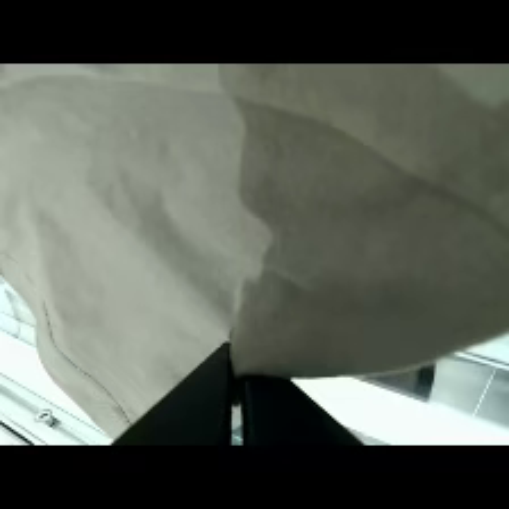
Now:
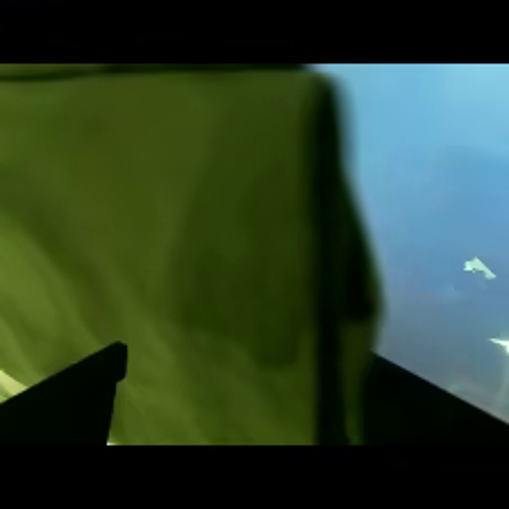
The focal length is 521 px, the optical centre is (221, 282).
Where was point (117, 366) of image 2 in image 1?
on the gripper
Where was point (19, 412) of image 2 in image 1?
on the gripper
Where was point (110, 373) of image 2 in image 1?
on the gripper
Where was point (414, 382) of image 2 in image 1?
on the gripper
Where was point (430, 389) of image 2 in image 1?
on the gripper
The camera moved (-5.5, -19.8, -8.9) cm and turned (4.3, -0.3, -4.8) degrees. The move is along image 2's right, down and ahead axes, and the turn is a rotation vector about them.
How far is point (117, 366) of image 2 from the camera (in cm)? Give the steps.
In image 1: it moves with the camera, so can't triangulate
Depth by eye ≈ 15.6 cm
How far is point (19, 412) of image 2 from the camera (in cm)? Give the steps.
In image 1: it moves with the camera, so can't triangulate
Depth by eye ≈ 11.2 cm
